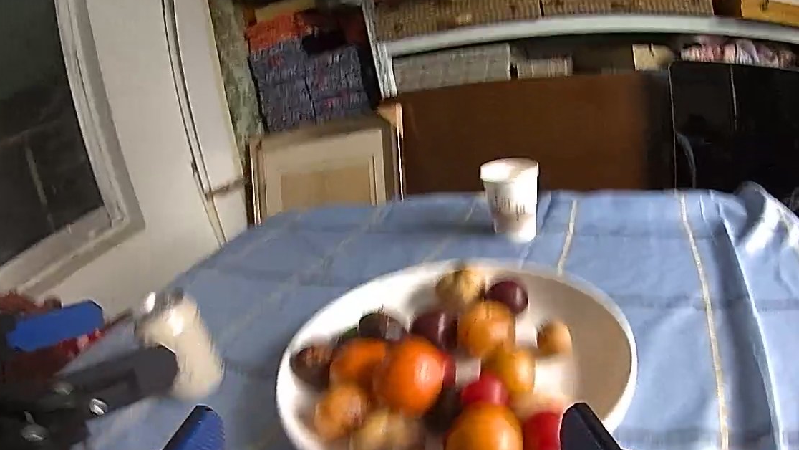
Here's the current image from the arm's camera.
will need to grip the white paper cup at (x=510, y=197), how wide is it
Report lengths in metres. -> 0.065
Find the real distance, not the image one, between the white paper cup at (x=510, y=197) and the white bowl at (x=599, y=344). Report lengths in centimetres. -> 25.5
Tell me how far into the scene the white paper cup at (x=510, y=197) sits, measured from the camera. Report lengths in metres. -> 0.505
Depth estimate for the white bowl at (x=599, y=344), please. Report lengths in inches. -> 11.7
